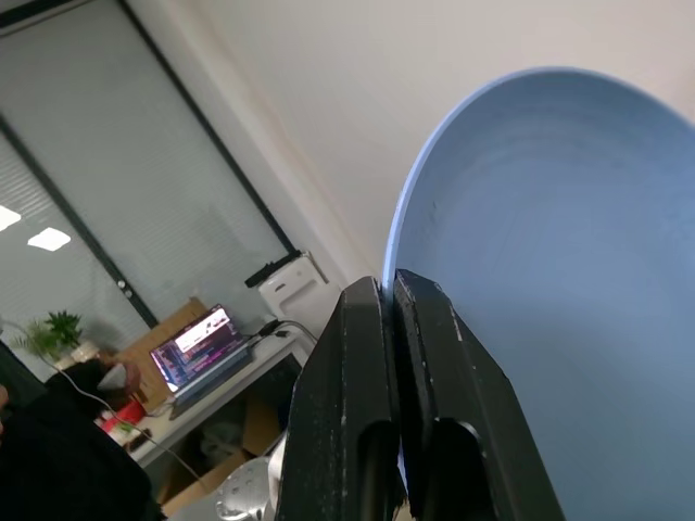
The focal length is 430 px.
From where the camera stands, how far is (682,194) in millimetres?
157

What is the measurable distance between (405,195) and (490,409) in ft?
0.191

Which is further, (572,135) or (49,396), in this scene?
(49,396)

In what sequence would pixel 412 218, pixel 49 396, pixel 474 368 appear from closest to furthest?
pixel 474 368, pixel 412 218, pixel 49 396

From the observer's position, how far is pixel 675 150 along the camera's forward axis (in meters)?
0.155

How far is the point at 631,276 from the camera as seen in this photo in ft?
0.491

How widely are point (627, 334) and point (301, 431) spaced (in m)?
0.127

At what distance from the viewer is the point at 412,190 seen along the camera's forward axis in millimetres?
108

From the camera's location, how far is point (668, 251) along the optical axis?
15.5cm

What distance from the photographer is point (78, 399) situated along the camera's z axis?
0.905 meters

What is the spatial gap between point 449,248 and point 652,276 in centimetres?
8.5

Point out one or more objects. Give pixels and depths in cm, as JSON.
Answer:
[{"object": "blue plate", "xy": [565, 281], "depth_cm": 13.9}]

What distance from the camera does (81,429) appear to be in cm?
87.3

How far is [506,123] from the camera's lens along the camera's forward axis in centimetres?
13.6

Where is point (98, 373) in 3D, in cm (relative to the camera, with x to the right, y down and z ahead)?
(-52.7, 24.5, 92.4)

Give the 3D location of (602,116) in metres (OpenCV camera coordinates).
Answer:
(0.093, -0.051, 0.151)

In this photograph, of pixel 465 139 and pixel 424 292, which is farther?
pixel 465 139

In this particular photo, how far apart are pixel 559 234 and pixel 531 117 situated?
0.040 metres
